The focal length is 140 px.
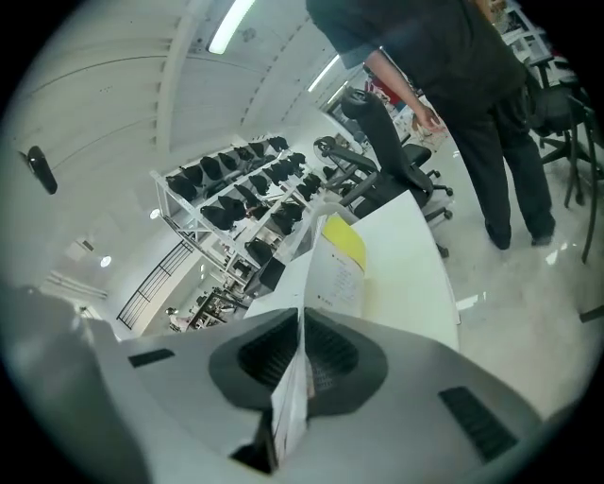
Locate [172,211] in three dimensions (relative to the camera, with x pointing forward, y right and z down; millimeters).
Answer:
(1141, -1319, -279)

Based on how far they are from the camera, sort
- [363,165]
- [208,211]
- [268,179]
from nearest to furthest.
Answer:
[208,211]
[363,165]
[268,179]

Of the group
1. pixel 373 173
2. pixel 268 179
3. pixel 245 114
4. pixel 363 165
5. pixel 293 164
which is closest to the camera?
pixel 373 173

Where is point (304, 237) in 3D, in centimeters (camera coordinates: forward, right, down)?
(139.4, 2.5, -0.9)

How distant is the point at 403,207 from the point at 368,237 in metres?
0.10

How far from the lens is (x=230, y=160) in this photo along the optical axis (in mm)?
1214

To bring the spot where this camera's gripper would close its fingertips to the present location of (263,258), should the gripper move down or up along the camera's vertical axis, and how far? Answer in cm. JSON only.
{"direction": "down", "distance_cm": 8.3}

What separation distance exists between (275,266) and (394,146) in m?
0.81

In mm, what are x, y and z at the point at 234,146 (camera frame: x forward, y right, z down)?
(1391, -777, -1059)

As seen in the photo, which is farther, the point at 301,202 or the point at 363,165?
the point at 301,202

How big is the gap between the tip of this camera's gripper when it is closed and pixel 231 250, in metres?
1.06

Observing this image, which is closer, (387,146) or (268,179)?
(387,146)

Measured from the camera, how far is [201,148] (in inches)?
77.65

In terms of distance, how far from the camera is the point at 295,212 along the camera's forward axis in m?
1.38

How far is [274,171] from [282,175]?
0.419ft

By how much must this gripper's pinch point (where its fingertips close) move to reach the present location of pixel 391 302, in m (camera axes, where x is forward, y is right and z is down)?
(0.052, 0.123, 0.031)

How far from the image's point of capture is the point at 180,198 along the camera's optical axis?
836 millimetres

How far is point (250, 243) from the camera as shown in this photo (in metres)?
0.98

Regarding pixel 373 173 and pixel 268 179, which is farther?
pixel 268 179

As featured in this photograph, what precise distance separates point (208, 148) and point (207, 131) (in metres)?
0.33

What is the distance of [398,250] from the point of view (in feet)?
0.67

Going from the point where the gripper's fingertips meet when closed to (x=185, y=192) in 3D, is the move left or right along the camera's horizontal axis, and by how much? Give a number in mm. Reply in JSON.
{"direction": "left", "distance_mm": 854}

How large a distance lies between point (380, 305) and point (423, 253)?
93mm

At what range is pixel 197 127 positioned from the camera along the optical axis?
5.173ft

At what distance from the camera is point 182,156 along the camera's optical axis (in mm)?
1704

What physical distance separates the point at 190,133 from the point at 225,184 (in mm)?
1405

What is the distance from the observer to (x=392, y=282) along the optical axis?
0.18 metres
